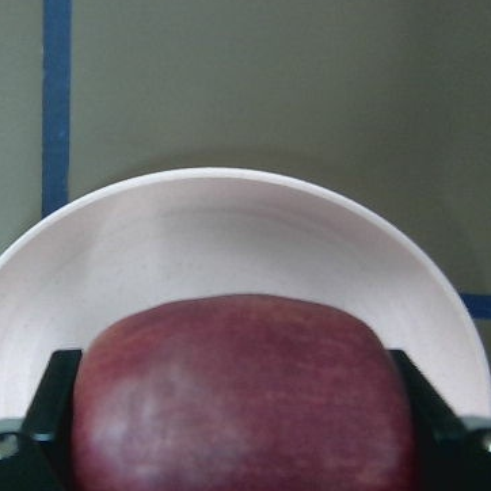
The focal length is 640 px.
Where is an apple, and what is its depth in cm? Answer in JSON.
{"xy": [242, 426], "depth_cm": 11.2}
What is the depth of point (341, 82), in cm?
22.4
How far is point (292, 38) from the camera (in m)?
0.221
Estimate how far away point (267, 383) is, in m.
0.117
